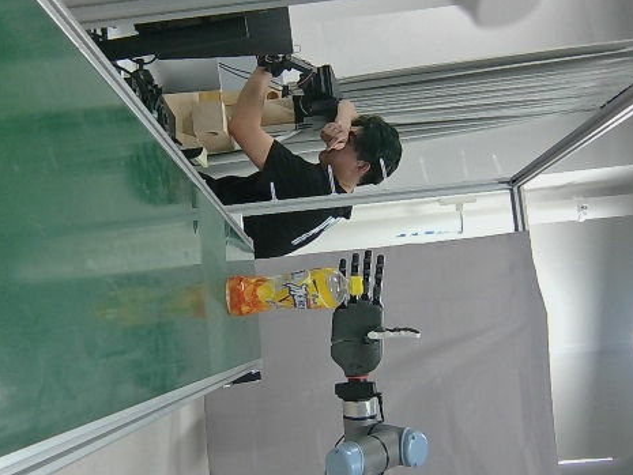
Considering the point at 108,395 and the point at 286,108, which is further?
the point at 286,108

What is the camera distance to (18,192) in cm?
31.2

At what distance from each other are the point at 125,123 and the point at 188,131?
55.37 inches

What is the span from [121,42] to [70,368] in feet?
3.189

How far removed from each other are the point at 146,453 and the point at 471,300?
960 mm

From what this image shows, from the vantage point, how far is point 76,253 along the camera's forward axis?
1.257 feet

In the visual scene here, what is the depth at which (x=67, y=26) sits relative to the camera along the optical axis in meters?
0.407

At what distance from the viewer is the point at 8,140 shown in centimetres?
30.8

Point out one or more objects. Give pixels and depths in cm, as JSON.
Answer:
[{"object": "person", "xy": [308, 176], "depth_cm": 203.0}]

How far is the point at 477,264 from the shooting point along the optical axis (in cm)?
171.9

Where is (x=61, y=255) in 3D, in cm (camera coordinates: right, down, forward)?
(-14.8, 1.0, 35.8)

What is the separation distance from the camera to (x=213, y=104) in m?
1.915

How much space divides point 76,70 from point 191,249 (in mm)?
358

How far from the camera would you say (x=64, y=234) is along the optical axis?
36.6cm

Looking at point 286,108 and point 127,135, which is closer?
point 127,135

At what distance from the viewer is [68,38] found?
408 millimetres

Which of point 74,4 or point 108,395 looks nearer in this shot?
point 108,395

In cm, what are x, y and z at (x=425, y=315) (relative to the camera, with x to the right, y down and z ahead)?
(29.2, 20.9, 170.2)
